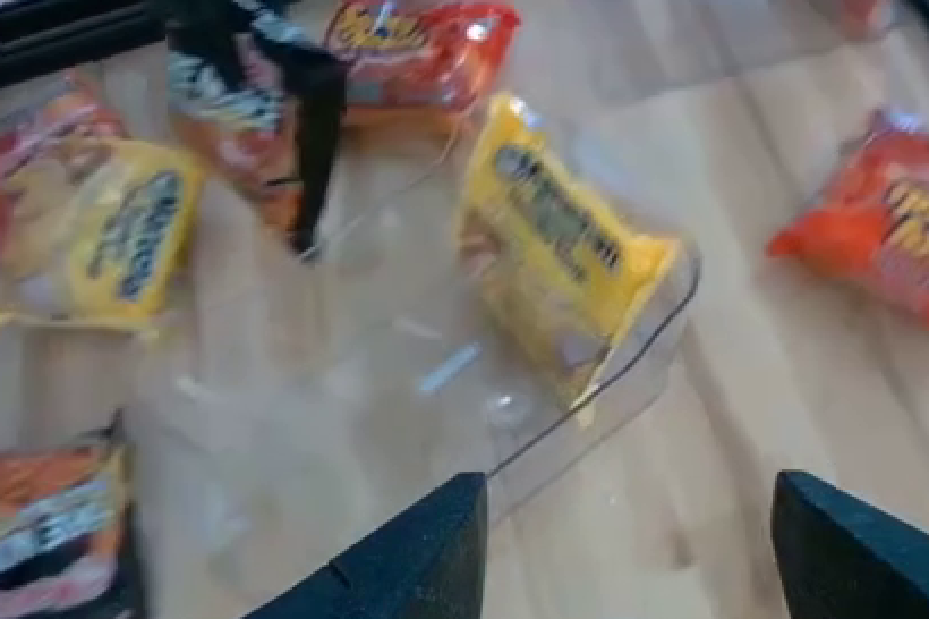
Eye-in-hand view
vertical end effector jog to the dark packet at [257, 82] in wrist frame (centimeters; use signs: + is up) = 6.9
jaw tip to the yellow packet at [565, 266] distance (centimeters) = 28.3
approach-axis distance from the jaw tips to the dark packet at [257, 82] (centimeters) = 29.8
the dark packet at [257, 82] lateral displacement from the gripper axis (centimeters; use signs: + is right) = -17.0
